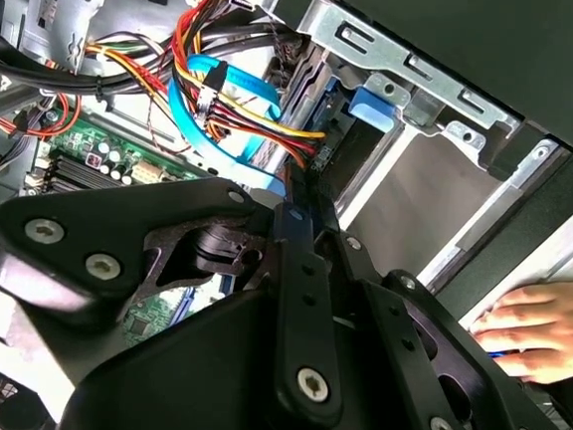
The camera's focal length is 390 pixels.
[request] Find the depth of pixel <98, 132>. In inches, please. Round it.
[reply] Approximately 12 inches.
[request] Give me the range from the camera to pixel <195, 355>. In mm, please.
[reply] Estimated at 68 millimetres.
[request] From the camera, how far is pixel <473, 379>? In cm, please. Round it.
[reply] That's 9 centimetres.
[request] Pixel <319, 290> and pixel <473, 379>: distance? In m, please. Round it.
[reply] Around 0.04 metres.
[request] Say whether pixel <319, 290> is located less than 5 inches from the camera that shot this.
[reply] Yes
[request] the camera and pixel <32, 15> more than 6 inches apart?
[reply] Yes
